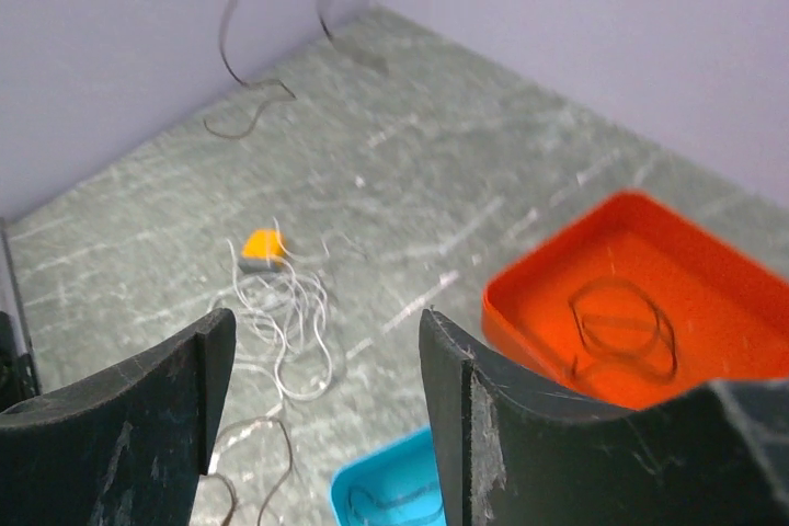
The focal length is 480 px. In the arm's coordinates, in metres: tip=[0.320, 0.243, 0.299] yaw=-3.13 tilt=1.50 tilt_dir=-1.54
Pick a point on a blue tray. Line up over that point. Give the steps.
Blue tray: pixel (386, 487)
Spot straight below the gripper: (413, 491)
Error right in the image ≈ -0.021 m
Error up in the image ≈ 0.003 m
Image right, in the arm's axes = (cos(yaw), sin(yaw)) = (cos(-3.13), sin(-3.13)) = (-1.000, -0.012)
Image up, in the arm's axes = (-sin(yaw), cos(yaw)) = (0.012, -1.000)
Move = error right · image right + error up · image up = -0.021 · (-1.000, -0.012) + 0.003 · (0.012, -1.000) = (0.021, -0.003) m
New position = tip + move = (0.320, 0.243) + (0.021, -0.003) = (0.341, 0.240) m
Length of the move = √(0.021² + (-0.003)²) = 0.021 m
Lined up before moving (within 0.02 m)? 0.021 ≥ 0.02, so no
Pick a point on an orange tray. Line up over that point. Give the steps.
Orange tray: pixel (635, 309)
Spot straight below the gripper: (413, 491)
Error right in the image ≈ 0.210 m
Error up in the image ≈ 0.141 m
Image right, in the arm's axes = (cos(yaw), sin(yaw)) = (cos(-3.13), sin(-3.13)) = (-1.000, -0.012)
Image up, in the arm's axes = (-sin(yaw), cos(yaw)) = (0.012, -1.000)
Move = error right · image right + error up · image up = 0.210 · (-1.000, -0.012) + 0.141 · (0.012, -1.000) = (-0.208, -0.144) m
New position = tip + move = (0.320, 0.243) + (-0.208, -0.144) = (0.112, 0.099) m
Length of the move = √((-0.208)² + (-0.144)²) = 0.253 m
Lined up before moving (within 0.02 m)? 0.253 ≥ 0.02, so no
